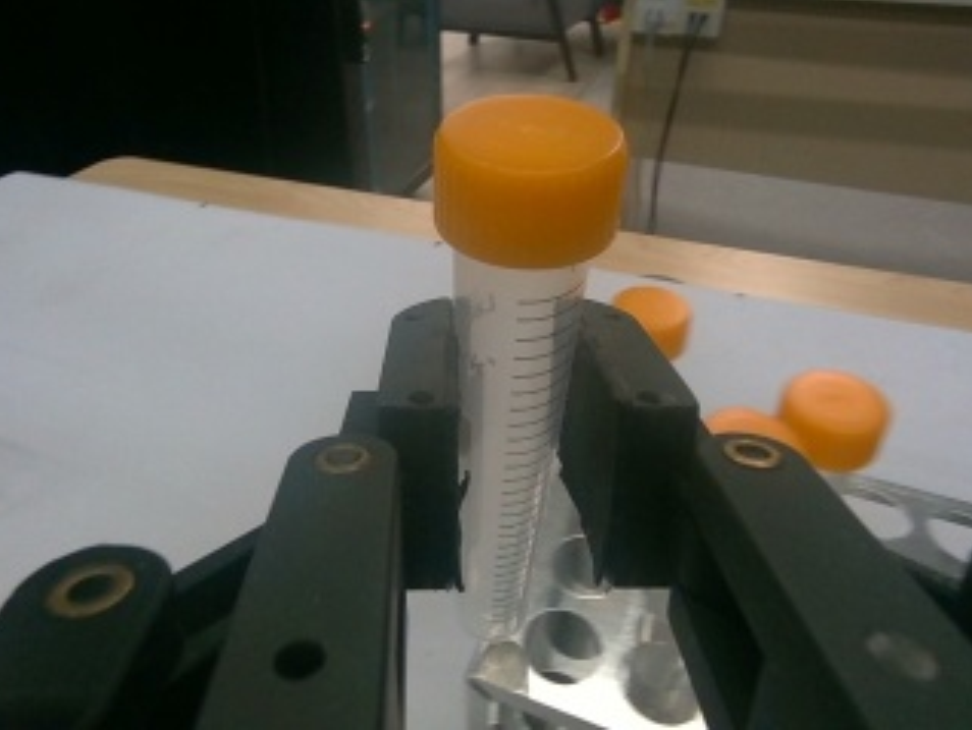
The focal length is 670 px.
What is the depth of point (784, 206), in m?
2.096
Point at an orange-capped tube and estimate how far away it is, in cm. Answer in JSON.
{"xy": [832, 410], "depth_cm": 13.5}
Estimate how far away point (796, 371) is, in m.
0.350
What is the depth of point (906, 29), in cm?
120.8
